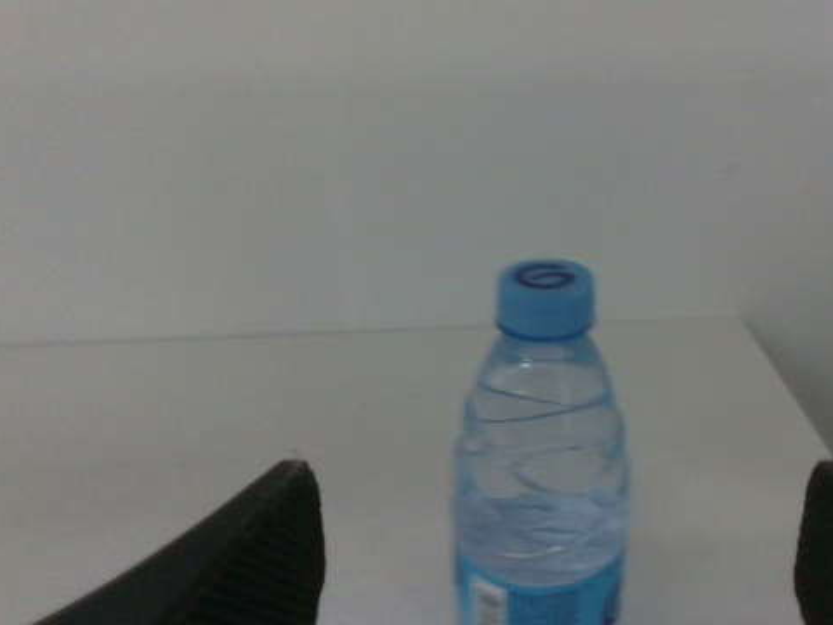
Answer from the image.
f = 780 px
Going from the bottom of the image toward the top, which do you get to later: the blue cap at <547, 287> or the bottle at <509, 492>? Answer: The blue cap
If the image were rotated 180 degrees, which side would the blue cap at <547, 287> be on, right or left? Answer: Left
